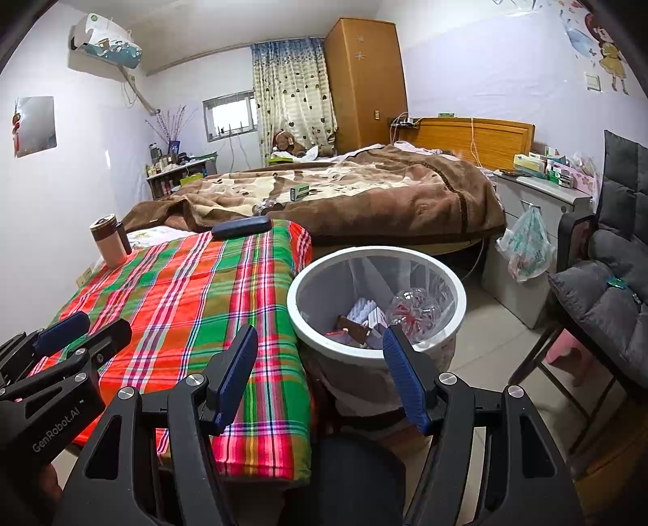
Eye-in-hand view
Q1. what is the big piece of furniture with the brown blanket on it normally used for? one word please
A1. sleeping

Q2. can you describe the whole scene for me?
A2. this is a lived-in bedroom with a bed under a brown patterned blanket, a tall wooden cabinet and a patterned curtain at the back. in front there's a surface covered in bright plaid cloth next to a lined white bin with some rubbish in it, and a dark padded chair sits on the right. black gripper arms with blue pads reach in from the bottom of the view.

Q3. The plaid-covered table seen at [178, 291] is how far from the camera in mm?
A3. 376

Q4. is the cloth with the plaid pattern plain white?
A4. no, it's a mix of colours including red and green.

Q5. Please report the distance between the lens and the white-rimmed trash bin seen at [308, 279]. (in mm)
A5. 377

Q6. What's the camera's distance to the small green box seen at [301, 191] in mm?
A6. 1021

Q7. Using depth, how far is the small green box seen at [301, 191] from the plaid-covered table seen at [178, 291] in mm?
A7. 758

